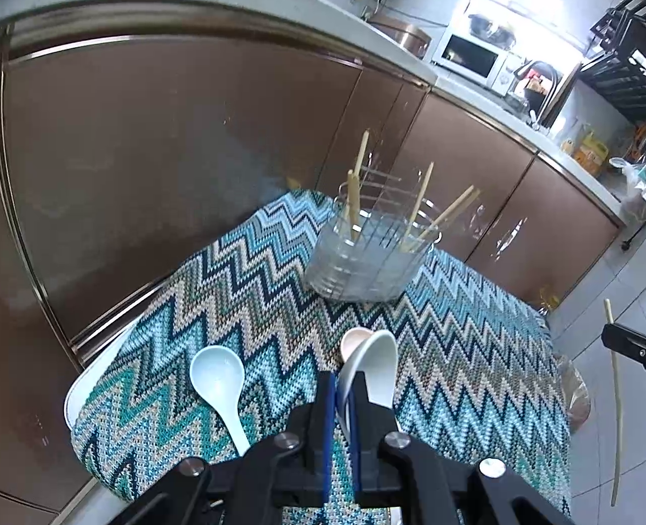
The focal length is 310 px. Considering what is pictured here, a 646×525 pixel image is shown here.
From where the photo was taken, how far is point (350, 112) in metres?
0.586

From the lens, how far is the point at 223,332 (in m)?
0.302

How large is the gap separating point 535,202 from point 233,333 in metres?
1.110

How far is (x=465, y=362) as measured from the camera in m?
0.373

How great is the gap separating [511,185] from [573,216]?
10.84 inches

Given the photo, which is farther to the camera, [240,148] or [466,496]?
[240,148]

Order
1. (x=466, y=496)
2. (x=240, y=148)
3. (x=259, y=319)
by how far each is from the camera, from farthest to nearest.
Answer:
(x=240, y=148) > (x=259, y=319) > (x=466, y=496)

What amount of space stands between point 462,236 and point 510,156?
1.244ft

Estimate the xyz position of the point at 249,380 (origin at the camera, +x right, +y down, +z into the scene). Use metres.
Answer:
(-0.071, 0.110, 0.272)

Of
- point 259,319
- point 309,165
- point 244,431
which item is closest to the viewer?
point 244,431

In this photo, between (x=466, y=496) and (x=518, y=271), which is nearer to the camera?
(x=466, y=496)

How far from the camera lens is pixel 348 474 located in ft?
0.735

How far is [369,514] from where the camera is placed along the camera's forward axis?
197 mm

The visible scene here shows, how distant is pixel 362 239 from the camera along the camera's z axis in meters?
0.325

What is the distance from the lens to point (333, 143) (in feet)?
2.014

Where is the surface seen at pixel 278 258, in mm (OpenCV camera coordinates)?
(-61, -6, 419)

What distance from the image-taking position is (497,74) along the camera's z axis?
1.150m

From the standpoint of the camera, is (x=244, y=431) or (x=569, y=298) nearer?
(x=244, y=431)

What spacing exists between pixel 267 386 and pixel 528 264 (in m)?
1.154

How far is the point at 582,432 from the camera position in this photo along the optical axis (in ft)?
2.004

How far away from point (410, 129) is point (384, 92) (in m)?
0.449

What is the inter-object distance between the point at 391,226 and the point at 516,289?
106.7cm

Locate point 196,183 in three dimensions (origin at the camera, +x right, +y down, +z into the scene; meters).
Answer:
(-0.154, -0.099, 0.347)
